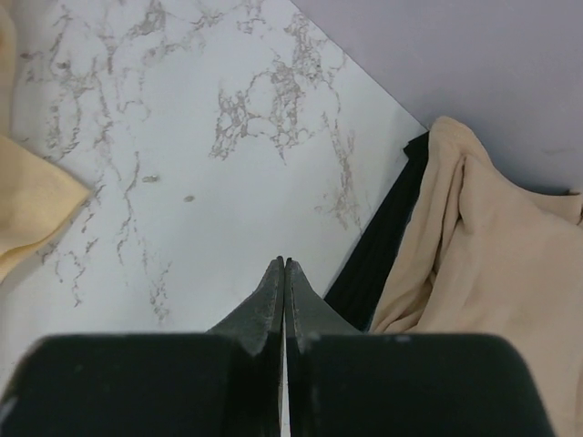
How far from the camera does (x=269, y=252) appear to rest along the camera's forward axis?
0.258 m

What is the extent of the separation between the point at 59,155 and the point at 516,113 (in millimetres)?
309

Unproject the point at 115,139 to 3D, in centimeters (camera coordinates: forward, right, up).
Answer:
(21.7, -10.7, 4.9)

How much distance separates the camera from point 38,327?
0.197 meters

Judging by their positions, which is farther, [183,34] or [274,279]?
[183,34]

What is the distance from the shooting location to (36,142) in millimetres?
200

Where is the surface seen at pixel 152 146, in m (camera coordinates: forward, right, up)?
(0.226, -0.088, 0.047)

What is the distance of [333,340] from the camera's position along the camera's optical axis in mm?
34

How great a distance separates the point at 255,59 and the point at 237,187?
95mm

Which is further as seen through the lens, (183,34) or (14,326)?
(183,34)

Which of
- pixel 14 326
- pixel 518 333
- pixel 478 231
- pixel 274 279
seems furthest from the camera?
pixel 518 333

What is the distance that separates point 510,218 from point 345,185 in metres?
0.120

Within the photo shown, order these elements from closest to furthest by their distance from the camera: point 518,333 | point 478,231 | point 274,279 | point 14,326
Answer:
1. point 274,279
2. point 14,326
3. point 478,231
4. point 518,333

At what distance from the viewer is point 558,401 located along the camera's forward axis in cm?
28.0

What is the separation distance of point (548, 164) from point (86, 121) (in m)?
0.344

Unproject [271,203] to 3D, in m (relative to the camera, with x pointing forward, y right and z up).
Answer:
(0.260, -0.013, 0.012)

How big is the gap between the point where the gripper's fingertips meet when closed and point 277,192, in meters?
0.120

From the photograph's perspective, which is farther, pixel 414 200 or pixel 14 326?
pixel 414 200

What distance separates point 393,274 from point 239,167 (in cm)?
13.1

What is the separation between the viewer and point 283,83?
267mm

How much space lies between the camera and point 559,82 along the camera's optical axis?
222 millimetres

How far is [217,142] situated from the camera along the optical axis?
244mm

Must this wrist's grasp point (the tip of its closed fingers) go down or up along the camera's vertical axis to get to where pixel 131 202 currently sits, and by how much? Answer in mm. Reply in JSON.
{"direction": "up", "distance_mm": 31}

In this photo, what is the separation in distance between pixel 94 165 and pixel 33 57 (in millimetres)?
67

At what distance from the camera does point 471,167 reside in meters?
0.238

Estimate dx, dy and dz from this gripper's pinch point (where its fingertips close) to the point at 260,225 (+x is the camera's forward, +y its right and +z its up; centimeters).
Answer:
(10.6, -1.9, 1.7)

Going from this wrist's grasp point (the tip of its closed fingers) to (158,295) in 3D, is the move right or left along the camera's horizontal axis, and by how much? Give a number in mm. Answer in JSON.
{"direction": "left", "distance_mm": 81}
